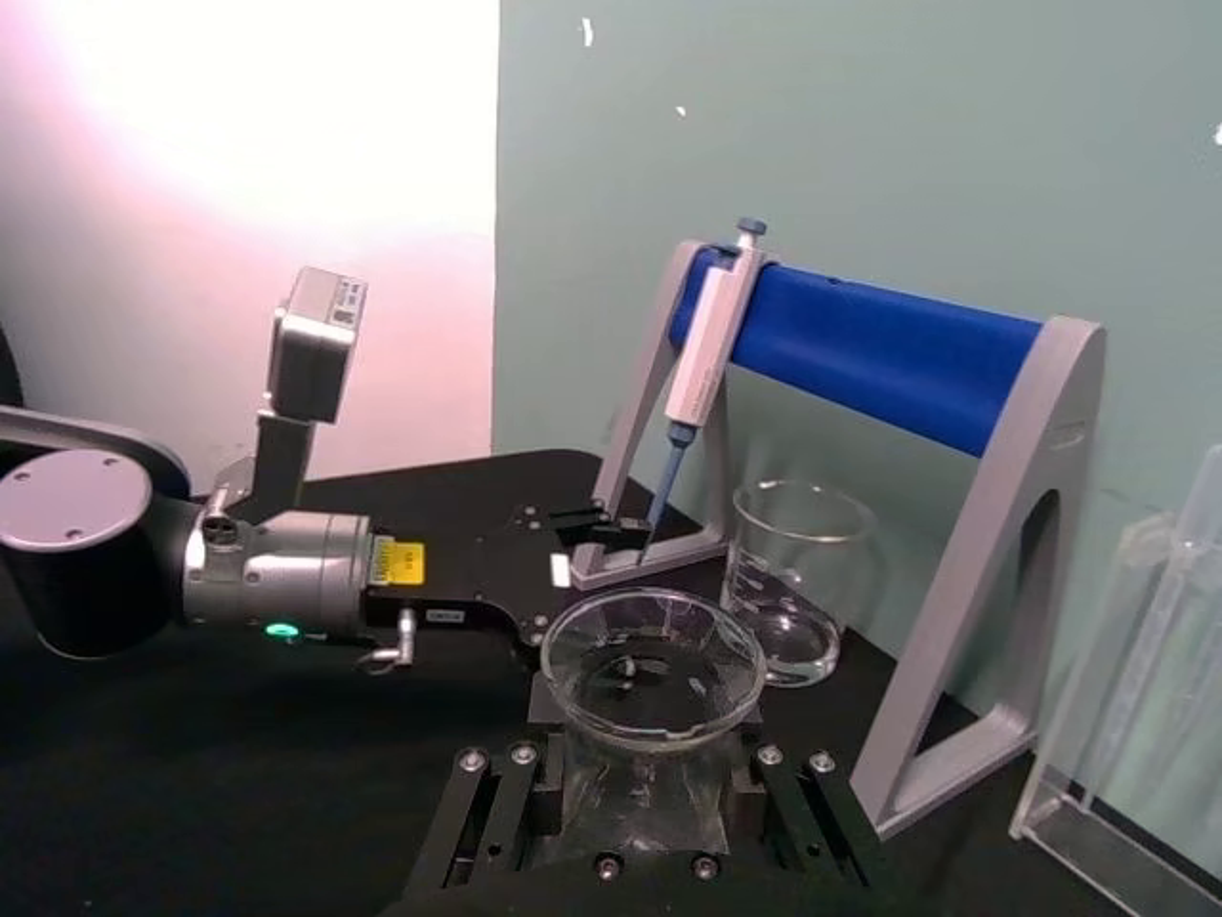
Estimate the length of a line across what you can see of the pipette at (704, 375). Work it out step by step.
True size ≈ 3.0 cm
Opposite edges: (677, 366), (720, 381)
Size in the image = √((720 − 677)² + (381 − 366)²) = 46 px
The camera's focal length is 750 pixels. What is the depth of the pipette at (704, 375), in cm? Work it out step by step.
Distance = focal length × true size / size in the image = 750 × 3.0 / 46 = 48.9 cm
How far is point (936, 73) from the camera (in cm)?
46.3
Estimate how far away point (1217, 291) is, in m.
0.36
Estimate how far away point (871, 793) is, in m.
0.39
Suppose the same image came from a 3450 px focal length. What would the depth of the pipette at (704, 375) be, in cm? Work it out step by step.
Distance = focal length × true size / size in the image = 3450 × 3.0 / 46 = 225.0 cm
